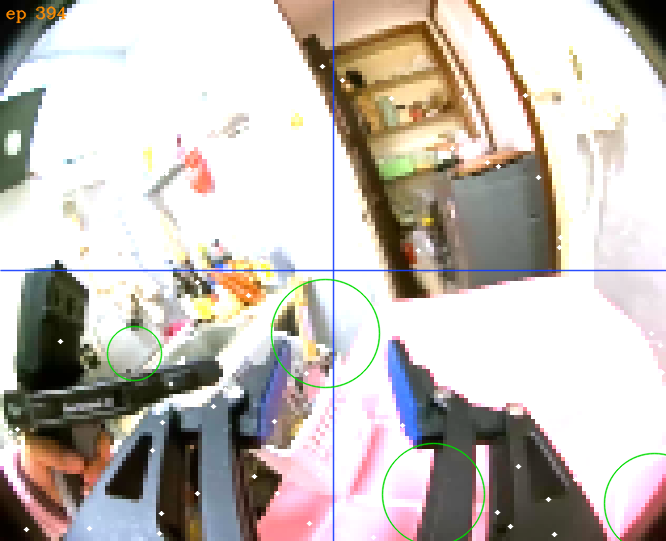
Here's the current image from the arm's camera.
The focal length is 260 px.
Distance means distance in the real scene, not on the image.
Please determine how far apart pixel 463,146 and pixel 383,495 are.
Around 150.5cm
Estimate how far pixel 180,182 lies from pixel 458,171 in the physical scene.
Around 121.8cm
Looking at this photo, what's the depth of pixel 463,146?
Around 114.3cm
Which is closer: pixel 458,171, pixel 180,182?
Pixel 180,182
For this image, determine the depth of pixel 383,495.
Around 19.3cm
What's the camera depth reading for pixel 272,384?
Around 8.6cm
